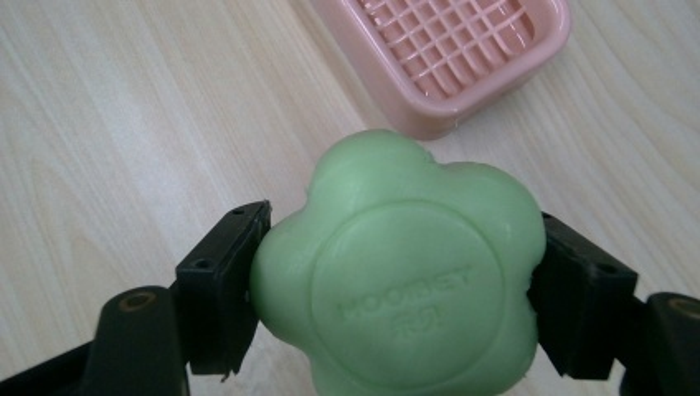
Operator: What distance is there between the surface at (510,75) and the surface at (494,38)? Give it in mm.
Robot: 33
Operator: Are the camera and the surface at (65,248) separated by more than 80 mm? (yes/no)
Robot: Yes
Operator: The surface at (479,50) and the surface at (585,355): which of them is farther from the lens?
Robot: surface at (479,50)
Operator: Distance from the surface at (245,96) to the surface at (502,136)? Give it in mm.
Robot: 133
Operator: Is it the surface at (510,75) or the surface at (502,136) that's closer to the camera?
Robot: surface at (510,75)
